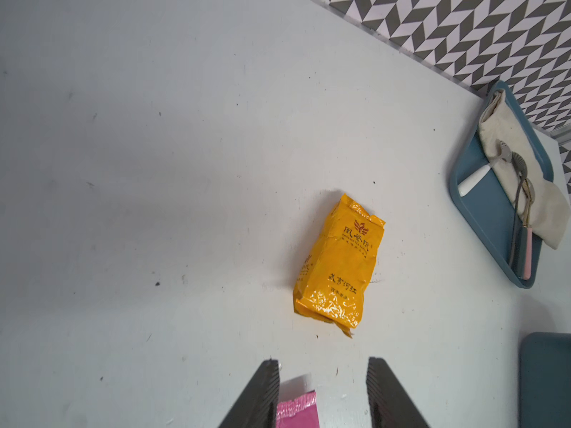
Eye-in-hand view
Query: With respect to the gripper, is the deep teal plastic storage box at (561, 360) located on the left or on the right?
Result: Right!
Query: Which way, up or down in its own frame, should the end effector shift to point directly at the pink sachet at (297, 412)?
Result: Shift down.
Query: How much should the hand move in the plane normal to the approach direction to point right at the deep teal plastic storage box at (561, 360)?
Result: Go 13.0 inches right and 7.7 inches down.
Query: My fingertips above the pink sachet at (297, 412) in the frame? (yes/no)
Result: Yes.
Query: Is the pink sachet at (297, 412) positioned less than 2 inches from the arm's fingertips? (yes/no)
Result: no
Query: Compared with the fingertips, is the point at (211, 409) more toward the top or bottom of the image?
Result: The point at (211, 409) is nearer the bottom of the image than the fingertips.
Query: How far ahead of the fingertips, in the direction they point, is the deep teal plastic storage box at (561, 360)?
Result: Close to 5.2 inches.
